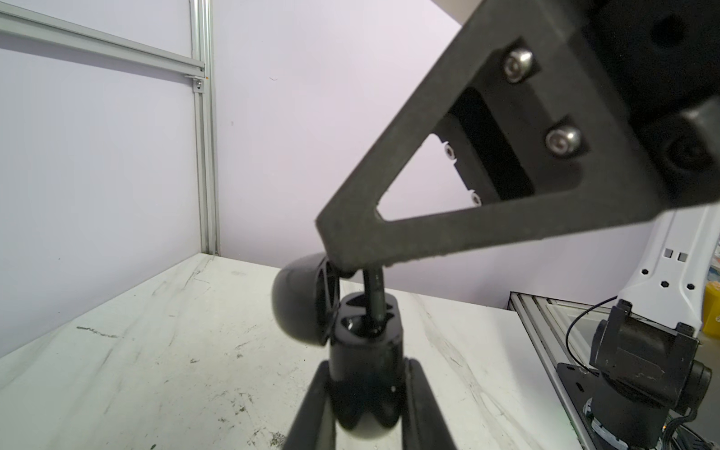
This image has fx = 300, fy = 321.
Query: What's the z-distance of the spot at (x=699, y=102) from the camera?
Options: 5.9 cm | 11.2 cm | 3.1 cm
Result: 5.9 cm
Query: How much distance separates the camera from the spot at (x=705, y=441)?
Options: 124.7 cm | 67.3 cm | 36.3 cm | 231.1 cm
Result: 36.3 cm
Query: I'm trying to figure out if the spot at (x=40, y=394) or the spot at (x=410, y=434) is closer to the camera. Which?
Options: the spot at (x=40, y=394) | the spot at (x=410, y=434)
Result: the spot at (x=410, y=434)
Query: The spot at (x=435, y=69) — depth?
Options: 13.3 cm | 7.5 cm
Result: 7.5 cm
